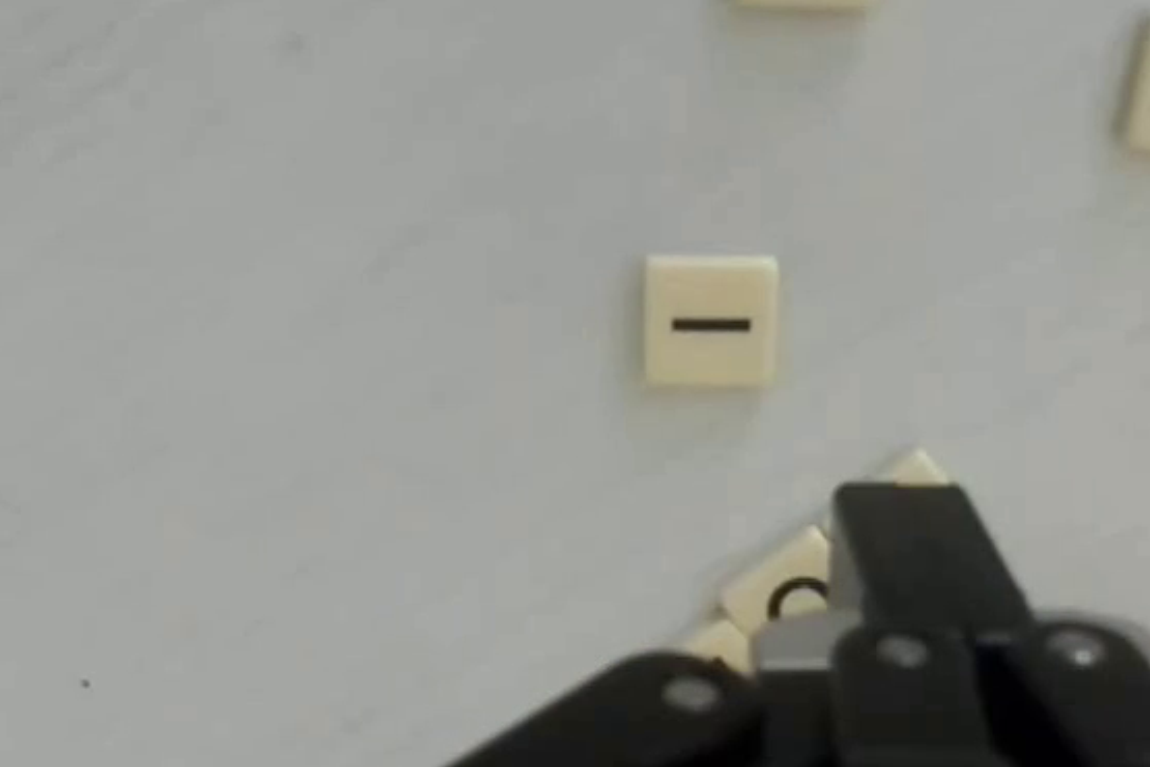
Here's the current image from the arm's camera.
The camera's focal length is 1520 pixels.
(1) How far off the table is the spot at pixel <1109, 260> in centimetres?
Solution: 0.0 centimeters
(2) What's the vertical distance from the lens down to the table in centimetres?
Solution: 20.5 centimeters
